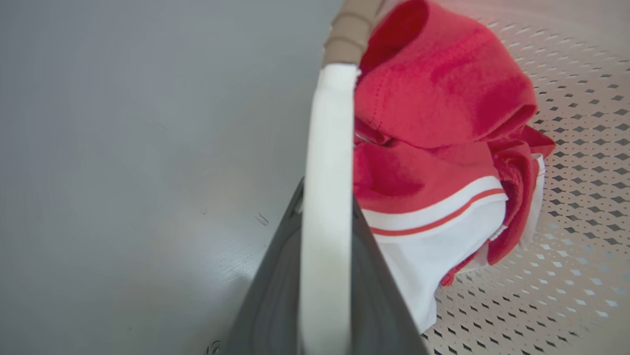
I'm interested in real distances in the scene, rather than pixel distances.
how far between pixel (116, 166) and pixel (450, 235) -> 42.1 centimeters.
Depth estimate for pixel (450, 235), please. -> 11.7 centimeters.
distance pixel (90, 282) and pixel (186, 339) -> 17.1 centimeters.
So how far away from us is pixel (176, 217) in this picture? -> 36.0 centimeters.
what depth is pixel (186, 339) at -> 37.6 centimeters.
